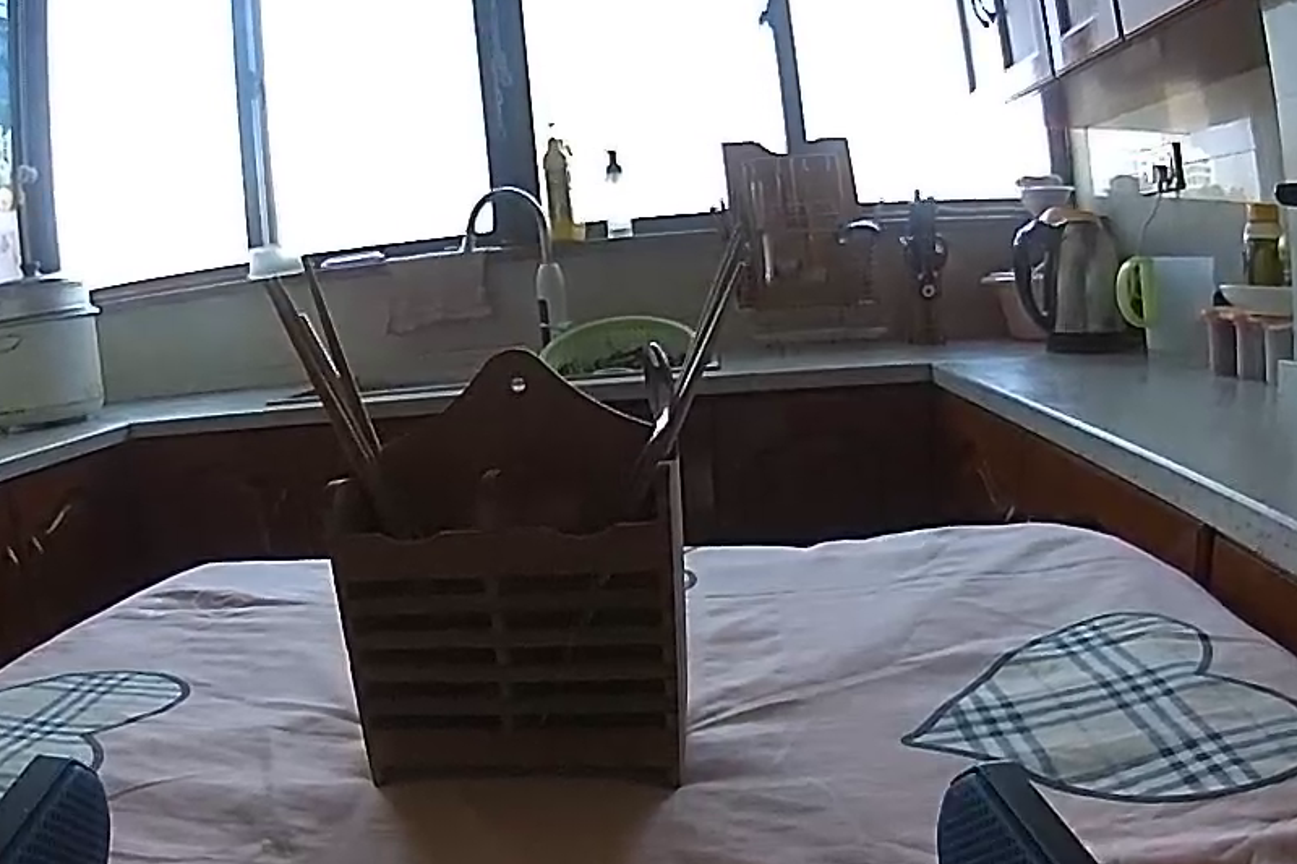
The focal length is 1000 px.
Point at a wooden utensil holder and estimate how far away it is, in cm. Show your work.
Location: (527, 652)
Edge pixels: (345, 643), (684, 625)
Span in pixels = sqrt((684 - 345)^2 + (643 - 625)^2) = 339 px
Physical span ≈ 14.8 cm
Distance = focal length * physical span / span in pixels = 1000 * 14.8 / 339 = 43.7 cm
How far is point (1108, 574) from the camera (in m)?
0.567
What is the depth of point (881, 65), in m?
2.109
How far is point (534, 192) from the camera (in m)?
2.299
